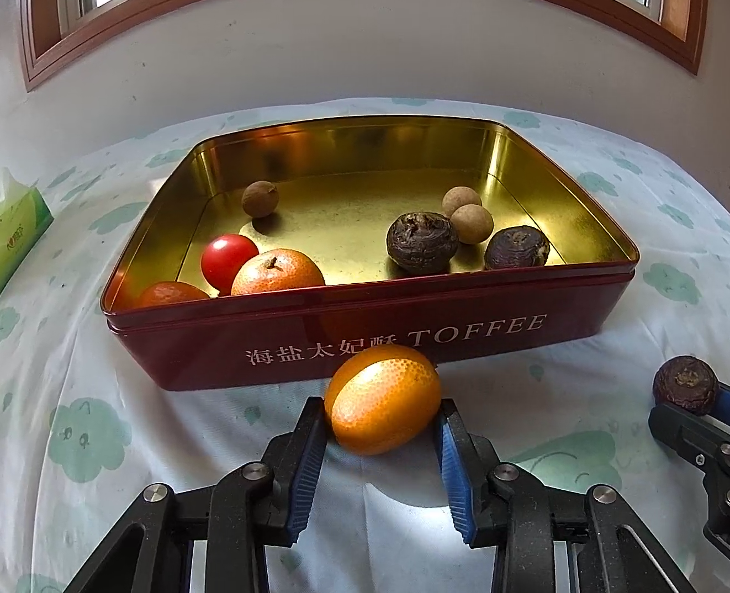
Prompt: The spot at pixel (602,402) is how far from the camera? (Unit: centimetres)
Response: 12 cm.

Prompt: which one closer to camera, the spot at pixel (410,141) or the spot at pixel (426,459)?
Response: The spot at pixel (426,459).

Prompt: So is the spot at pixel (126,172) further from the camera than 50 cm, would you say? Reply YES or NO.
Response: NO.

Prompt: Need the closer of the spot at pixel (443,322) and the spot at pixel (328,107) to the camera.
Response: The spot at pixel (443,322).

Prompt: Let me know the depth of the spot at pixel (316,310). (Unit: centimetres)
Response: 11 cm.

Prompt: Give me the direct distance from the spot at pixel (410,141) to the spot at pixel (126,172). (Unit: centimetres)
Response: 34 cm.

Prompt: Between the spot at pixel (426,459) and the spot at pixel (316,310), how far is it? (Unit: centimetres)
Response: 7 cm.

